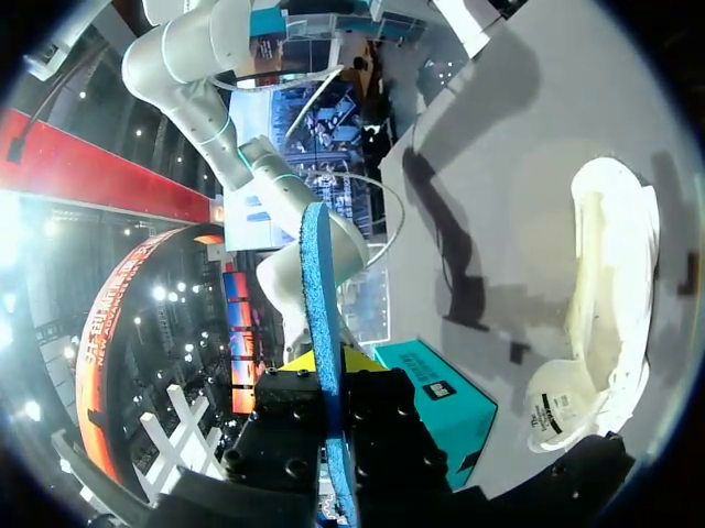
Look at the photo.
Depth reading at the surface at <485, 207>, in centimetres? Digits only.
33.4
Ranking the insole near <314, 286> and the surface at <160, 297> by distance from the camera, which comes out farther?
surface at <160, 297>
So how far away from us is the surface at <521, 230> in this picture, in centimetres? Digits only.
25.8
In terms of distance from the camera, by what margin does the surface at <243, 77> exceed the surface at <412, 342>, in centimetres? Digits only.
315.4
